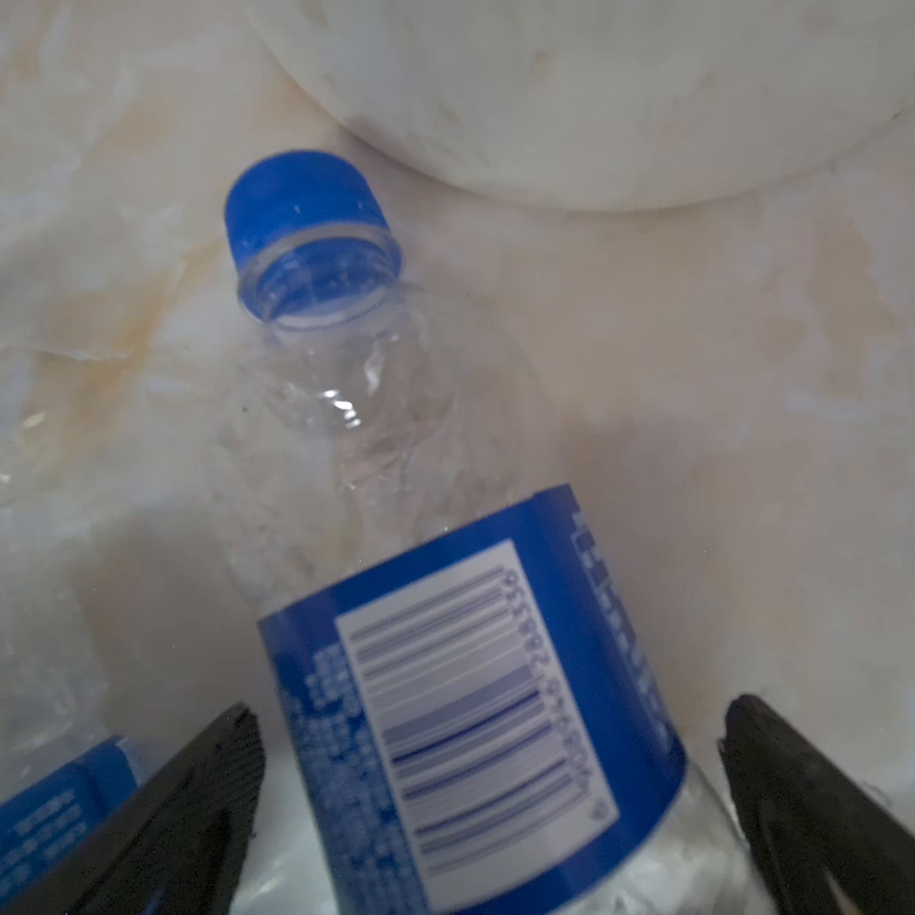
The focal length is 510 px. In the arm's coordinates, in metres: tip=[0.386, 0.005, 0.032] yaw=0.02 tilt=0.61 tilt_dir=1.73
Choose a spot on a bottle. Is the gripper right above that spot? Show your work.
Bottle: pixel (504, 783)
Spot straight below the gripper: (496, 731)
Error right in the picture: about 0.004 m
Error up in the picture: about 0.008 m (measured parallel to the ground, though from here the point appears below the landing spot)
Picture right, in the arm's axes = (cos(yaw), sin(yaw)) = (cos(0.02), sin(0.02)) = (1.000, 0.020)
Picture up, in the arm's axes = (-sin(yaw), cos(yaw)) = (-0.020, 1.000)
Move = error right * picture right + error up * picture up = 0.004 * (1.000, 0.020) + 0.008 * (-0.020, 1.000) = (0.004, 0.008) m
Goal = tip + move = (0.386, 0.005) + (0.004, 0.008) = (0.390, 0.013) m
Length of the move = sqrt(0.004^2 + 0.008^2) = 0.009 m
Lined up (within 0.02 m)? 0.009 < 0.02, so yes
